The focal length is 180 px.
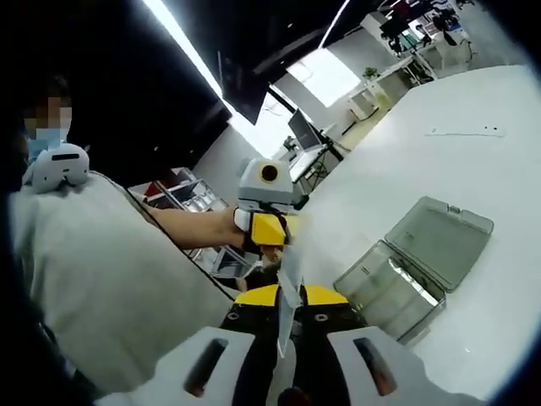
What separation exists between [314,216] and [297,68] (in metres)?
4.902

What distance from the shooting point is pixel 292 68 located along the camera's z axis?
148.77 inches

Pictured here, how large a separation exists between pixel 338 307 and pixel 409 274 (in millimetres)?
220

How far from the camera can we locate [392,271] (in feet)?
0.817

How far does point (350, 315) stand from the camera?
71 mm

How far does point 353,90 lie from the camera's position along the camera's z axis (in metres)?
3.903

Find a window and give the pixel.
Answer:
[325,76]

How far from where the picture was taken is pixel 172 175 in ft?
9.097

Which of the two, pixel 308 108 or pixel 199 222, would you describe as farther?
pixel 308 108

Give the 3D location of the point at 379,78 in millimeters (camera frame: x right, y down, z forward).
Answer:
(2034, -2729, 2669)

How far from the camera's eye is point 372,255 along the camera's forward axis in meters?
0.273

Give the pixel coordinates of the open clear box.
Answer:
[414, 271]

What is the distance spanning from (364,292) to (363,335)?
26.0 cm

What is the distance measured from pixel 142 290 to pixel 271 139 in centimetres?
435.3

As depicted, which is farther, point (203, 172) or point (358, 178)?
point (203, 172)

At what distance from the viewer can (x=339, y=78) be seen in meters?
3.813

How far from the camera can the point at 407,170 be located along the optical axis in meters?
0.394

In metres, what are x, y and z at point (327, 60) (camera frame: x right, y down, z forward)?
(1.197, -4.064, 3.642)

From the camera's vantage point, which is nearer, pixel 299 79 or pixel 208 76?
pixel 208 76
